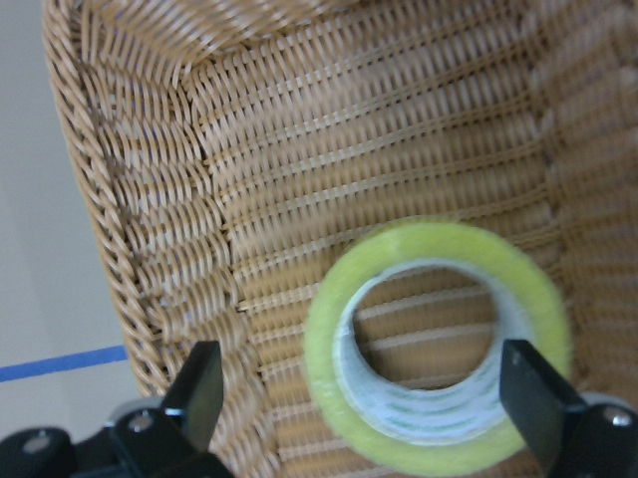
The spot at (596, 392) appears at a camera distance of 23.1 centimetres.
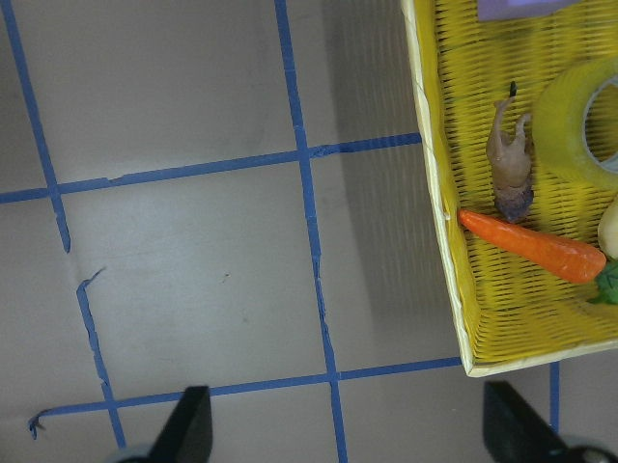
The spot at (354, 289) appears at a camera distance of 45.3 centimetres.
